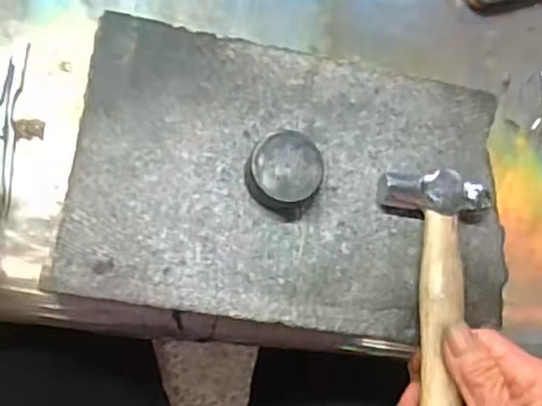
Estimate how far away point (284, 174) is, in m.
0.326
